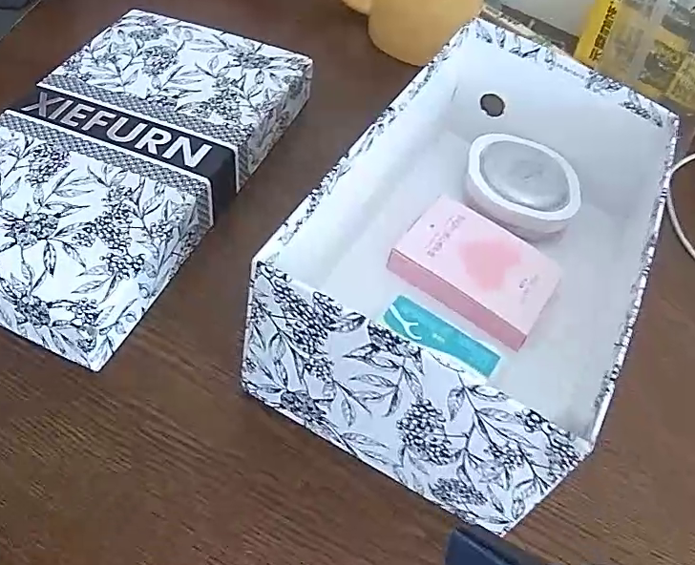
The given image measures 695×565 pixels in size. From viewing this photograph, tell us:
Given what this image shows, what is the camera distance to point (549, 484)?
0.276m

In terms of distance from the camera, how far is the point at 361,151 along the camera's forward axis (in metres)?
0.346

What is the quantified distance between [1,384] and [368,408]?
19.0 cm

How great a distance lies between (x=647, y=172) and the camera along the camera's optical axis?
1.441ft

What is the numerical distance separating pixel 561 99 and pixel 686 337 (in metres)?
0.175

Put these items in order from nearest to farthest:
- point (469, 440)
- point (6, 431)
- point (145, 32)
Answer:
point (469, 440)
point (6, 431)
point (145, 32)

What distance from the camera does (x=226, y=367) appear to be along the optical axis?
36.4cm

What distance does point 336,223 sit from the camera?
14.52 inches

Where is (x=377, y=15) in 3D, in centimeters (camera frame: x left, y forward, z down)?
(-3.2, 57.4, -22.5)

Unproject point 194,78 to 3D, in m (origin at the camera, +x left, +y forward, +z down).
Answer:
(0.099, 0.460, -0.139)

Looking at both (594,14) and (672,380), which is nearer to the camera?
(672,380)

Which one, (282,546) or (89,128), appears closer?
(282,546)

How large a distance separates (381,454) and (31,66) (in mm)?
414

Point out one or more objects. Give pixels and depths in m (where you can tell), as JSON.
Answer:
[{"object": "open floral box", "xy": [419, 426], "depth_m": 0.296}, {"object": "yellow mug", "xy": [424, 1], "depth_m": 0.533}, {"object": "teal packet", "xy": [440, 335]}, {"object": "white round case", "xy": [523, 185], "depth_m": 0.449}, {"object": "pink carton", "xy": [475, 268], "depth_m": 0.410}]

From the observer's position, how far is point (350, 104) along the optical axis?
1.734 feet

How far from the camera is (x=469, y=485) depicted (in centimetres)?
30.5

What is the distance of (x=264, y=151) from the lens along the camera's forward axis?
0.468 metres

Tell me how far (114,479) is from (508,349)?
225mm
